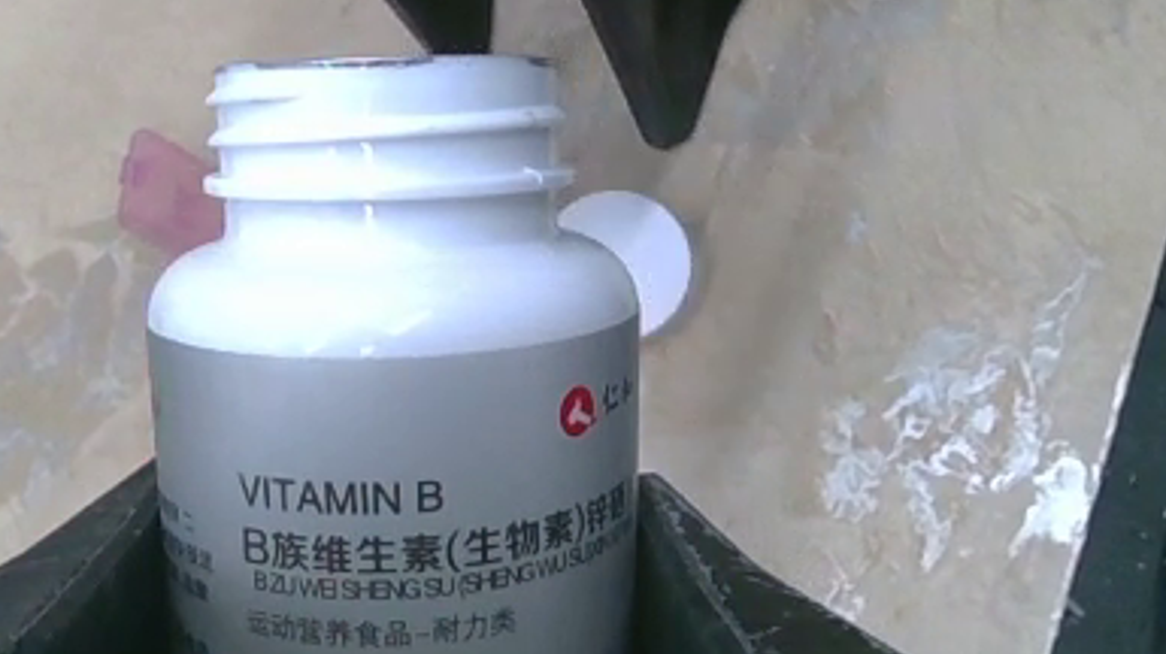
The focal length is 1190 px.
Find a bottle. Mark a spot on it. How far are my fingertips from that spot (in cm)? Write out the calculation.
Where the fingertips would meet: pixel (411, 492), depth ≈ 14.8 cm
Bottle: pixel (392, 364), depth ≈ 10.2 cm
Forward = object depth - fingertip depth = 10.2 - 14.8 = -4.6 cm
Right of the fingertips ≈ 0.1 cm
Down from the fingertips ≈ -1.9 cm
Straight-line distance = sqrt(forward^2 + right^2 + down^2) = sqrt((-4.6)^2 + 0.1^2 + (-1.9)^2) = 5.0 cm
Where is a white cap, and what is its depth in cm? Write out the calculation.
Location: (634, 219)
Opposite edges: (598, 194), (680, 303)
Size in pixels = sqrt((680 - 598)^2 + (303 - 194)^2) = 136 px
True size ≈ 3.8 cm
Distance = focal length * true size / size in pixels = 1190 * 3.8 / 136 = 33.2 cm
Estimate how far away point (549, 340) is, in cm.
10.7
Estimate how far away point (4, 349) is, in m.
0.344
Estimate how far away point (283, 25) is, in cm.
36.8
